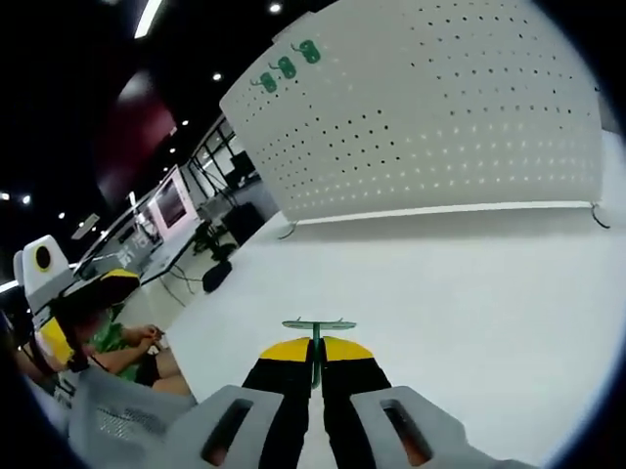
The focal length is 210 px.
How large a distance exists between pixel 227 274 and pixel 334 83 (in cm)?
46.7

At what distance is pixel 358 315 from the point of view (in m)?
0.222

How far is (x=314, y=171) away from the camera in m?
0.382

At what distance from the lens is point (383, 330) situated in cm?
19.0

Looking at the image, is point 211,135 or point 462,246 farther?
point 211,135

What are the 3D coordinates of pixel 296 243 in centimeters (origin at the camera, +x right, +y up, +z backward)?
(-4.2, -0.4, -43.9)

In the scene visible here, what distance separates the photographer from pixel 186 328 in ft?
1.188

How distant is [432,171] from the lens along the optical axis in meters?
0.260

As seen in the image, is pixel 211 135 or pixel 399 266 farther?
pixel 211 135

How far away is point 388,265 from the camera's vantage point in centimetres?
26.2

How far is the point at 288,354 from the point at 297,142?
360 millimetres

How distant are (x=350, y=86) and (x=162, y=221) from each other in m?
0.891

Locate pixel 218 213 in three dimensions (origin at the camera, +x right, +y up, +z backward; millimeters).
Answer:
(-2484, 718, -4810)

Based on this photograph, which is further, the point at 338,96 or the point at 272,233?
the point at 272,233

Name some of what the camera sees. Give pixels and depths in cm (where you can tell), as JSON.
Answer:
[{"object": "small green hook assembly", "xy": [316, 328]}, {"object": "white perforated mounting plate", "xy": [430, 108], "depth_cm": 20.0}]

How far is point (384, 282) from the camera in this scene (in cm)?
24.2

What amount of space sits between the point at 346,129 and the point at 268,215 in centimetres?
233.4

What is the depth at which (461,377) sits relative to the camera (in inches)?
4.31
